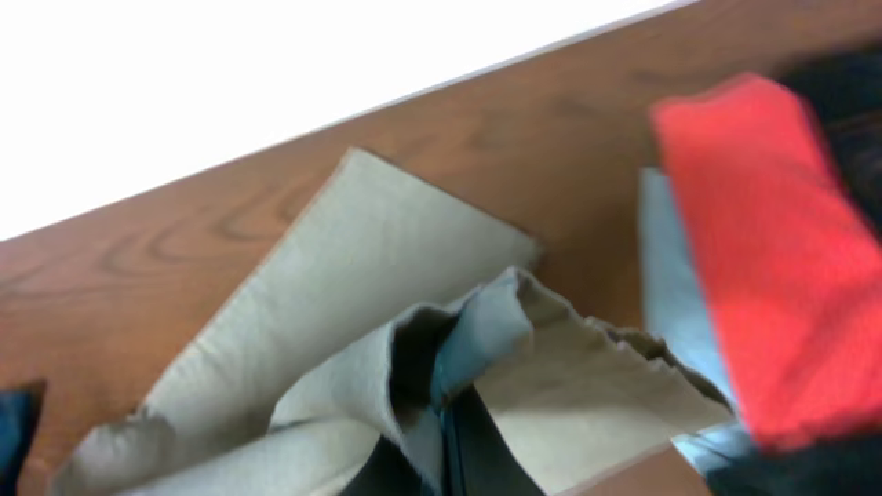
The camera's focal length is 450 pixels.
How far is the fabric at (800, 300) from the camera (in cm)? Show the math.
Physical size ~ 26.3 cm
Opposite edges: (732, 81), (842, 434)
Apparent size = sqrt((842 - 732)**2 + (434 - 81)**2) = 370 px
Depth = focal length * physical size / apparent size = 450 * 26.3 / 370 = 32.0 cm
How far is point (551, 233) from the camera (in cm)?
39.7
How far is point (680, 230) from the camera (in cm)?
35.3
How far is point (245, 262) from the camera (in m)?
0.512
